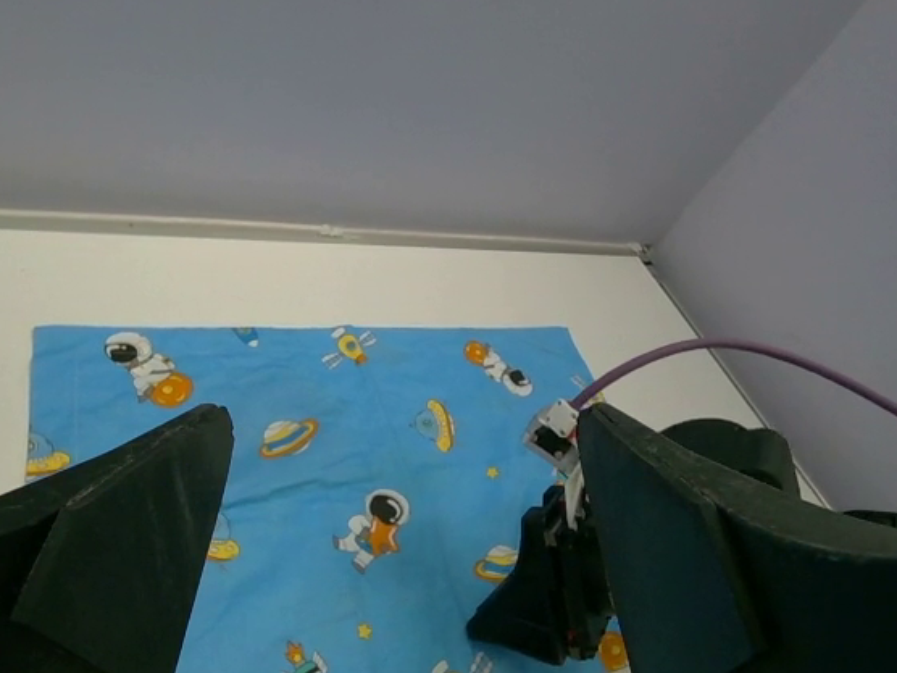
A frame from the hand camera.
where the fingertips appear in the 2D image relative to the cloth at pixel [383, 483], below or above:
above
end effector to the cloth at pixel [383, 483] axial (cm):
15.8
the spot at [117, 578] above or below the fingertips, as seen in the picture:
below
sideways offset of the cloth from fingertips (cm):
left: 3.2
